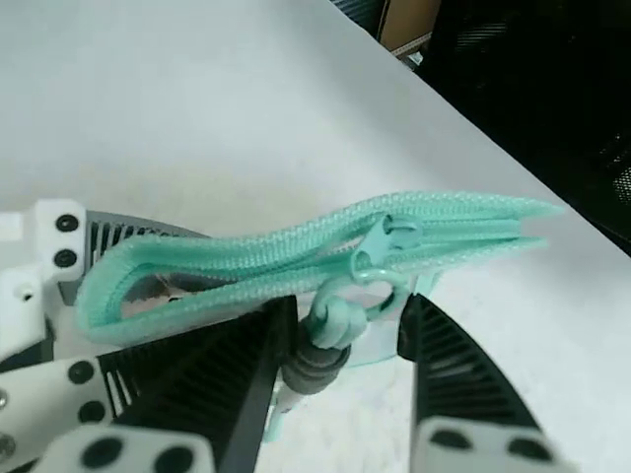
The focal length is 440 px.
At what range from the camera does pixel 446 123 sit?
1.540 ft

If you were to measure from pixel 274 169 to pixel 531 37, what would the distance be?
0.987ft

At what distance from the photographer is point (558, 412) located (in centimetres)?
33.8

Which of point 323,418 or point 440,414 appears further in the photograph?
point 323,418

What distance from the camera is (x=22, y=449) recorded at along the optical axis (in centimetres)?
11.6

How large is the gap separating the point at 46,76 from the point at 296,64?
0.23 meters

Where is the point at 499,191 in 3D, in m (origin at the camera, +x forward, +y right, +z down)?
(0.437, 0.171, -0.044)

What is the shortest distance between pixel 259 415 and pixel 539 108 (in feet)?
1.66

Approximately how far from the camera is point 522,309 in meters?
0.38

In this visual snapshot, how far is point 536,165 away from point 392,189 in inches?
9.15

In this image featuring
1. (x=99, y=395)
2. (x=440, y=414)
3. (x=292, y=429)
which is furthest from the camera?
(x=292, y=429)

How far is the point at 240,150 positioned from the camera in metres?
0.39

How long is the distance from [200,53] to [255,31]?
0.231 feet

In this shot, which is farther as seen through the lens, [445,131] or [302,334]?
[445,131]

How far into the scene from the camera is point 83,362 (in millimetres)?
129

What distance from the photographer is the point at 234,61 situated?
44.4 centimetres

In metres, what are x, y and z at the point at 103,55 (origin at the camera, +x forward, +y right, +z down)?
(0.408, -0.203, -0.166)

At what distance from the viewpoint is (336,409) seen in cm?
30.1

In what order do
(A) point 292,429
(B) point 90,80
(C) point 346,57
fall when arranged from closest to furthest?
(A) point 292,429 < (B) point 90,80 < (C) point 346,57

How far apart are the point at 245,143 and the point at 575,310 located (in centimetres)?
32.5

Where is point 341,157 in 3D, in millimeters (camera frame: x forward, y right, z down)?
(415, 16, -75)

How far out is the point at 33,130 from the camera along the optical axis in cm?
35.4

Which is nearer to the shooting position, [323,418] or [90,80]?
[323,418]
